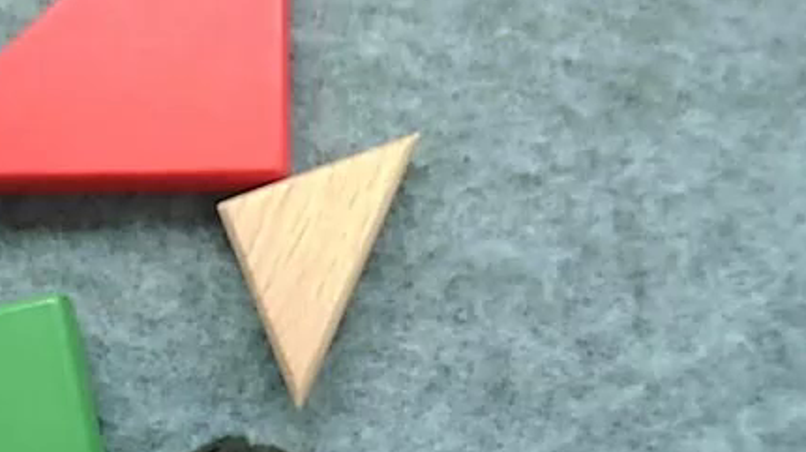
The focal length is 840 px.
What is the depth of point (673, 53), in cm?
14.8
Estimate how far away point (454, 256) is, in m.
0.142
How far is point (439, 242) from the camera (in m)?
0.142
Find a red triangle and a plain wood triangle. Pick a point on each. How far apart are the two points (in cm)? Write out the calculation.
Red triangle: at (147, 83), depth ~ 13.7 cm
Plain wood triangle: at (306, 229), depth ~ 13.1 cm
Offset in the image plane ~ 3.5 cm
Depth offset = 13.7 - 13.1 = 0.6 cm
Distance = sqrt(offset in the image plane**2 + depth offset**2) = sqrt(3.5**2 + 0.6**2) = 3.6 cm
